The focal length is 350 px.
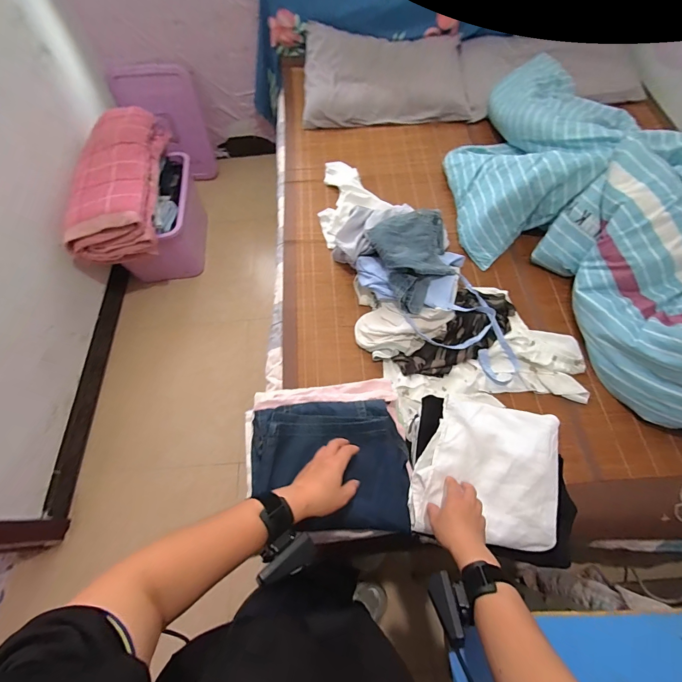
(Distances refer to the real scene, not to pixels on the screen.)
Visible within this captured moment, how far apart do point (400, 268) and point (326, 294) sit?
0.256 metres

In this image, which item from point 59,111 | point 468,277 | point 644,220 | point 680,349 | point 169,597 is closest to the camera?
point 169,597

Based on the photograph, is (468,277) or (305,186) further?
(305,186)

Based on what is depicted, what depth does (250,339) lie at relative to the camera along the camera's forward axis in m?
1.505

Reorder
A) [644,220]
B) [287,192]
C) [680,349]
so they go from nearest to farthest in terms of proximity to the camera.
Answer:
1. [680,349]
2. [644,220]
3. [287,192]

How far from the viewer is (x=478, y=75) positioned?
142.8 centimetres

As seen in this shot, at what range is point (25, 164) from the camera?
3.869 feet

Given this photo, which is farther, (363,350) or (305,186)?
(305,186)

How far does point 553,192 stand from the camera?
1.036 meters

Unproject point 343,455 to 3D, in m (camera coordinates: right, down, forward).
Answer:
(0.004, 0.166, 0.502)

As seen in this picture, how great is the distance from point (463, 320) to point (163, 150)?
58.51 inches

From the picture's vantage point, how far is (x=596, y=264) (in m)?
0.944

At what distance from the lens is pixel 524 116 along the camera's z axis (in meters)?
1.218

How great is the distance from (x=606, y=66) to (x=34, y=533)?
2.693m

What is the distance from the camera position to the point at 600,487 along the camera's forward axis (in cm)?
89.9

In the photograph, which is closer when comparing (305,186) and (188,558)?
(188,558)

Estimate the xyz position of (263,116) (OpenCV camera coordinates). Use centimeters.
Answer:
(-42.5, -122.4, 189.9)

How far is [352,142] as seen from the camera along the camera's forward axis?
4.783ft

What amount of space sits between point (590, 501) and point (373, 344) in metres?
0.693

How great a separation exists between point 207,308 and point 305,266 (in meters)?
0.753

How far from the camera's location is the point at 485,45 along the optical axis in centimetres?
149.2

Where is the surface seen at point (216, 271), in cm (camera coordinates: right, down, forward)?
(-61.9, -34.6, 173.1)

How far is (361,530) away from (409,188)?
3.890ft
